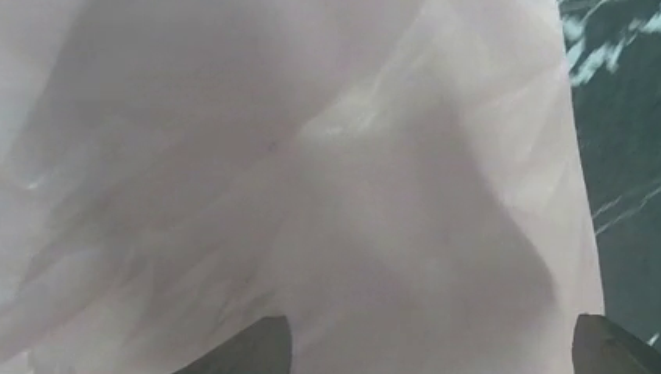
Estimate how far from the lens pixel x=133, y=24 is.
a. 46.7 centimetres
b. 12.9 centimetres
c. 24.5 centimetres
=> b.
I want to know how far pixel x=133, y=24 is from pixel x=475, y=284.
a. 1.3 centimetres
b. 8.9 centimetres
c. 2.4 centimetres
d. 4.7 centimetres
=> b.
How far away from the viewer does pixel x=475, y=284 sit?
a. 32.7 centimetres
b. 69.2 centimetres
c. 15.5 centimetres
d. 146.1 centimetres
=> c.
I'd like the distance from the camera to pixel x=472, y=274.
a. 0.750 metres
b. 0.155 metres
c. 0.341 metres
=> b.
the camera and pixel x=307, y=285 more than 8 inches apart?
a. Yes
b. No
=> b.
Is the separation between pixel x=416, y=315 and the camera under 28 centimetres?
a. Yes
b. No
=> a.
